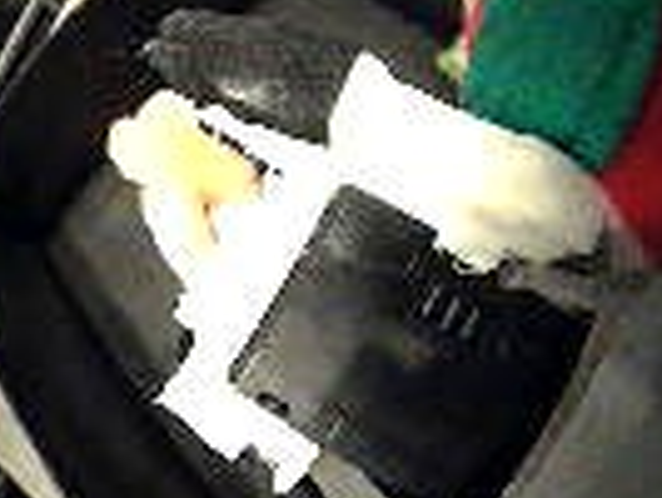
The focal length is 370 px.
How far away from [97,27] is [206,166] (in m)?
0.136

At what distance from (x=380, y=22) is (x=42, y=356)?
0.386m

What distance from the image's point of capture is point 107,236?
0.295m

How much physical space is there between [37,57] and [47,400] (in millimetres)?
239

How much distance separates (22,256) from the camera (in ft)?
0.823

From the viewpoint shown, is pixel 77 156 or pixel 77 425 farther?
pixel 77 156

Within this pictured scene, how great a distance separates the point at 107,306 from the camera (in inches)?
11.32

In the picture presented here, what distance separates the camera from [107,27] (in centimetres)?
21.0

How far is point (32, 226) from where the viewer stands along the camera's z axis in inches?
10.78

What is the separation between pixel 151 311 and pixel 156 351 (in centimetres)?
3.4

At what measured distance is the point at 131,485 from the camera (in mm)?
197

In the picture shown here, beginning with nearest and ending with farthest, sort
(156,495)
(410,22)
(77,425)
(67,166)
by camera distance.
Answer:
(77,425) → (156,495) → (67,166) → (410,22)

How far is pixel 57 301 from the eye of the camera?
0.258m

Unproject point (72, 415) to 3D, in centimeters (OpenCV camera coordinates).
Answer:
(-15.7, 11.5, 19.1)

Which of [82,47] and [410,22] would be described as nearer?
[82,47]

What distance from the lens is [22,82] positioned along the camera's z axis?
0.594 feet

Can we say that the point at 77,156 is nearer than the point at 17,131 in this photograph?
No

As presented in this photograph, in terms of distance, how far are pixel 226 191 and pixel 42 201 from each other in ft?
0.638

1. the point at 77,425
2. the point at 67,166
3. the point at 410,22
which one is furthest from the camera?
the point at 410,22

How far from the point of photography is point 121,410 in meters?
0.241

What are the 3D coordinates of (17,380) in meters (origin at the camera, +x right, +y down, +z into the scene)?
(-0.182, 0.088, 0.167)

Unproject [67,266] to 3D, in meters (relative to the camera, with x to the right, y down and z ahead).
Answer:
(-0.242, 0.019, 0.291)

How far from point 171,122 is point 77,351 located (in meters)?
0.193
